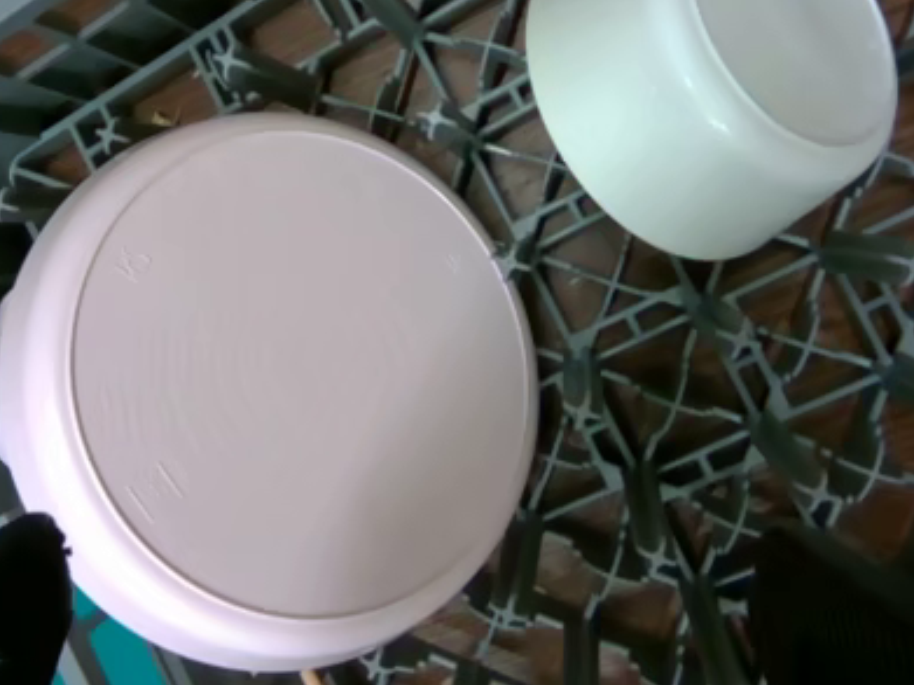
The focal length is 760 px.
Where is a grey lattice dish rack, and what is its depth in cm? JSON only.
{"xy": [795, 384], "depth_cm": 30.1}
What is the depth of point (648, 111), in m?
0.204
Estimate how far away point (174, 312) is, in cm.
21.7
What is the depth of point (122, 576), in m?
0.197
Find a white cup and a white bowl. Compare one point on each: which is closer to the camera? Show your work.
White cup: pixel (711, 68), depth ≈ 19.5 cm
White bowl: pixel (265, 400), depth ≈ 22.5 cm
Depths: 19.5 < 22.5
Closer to the camera: white cup
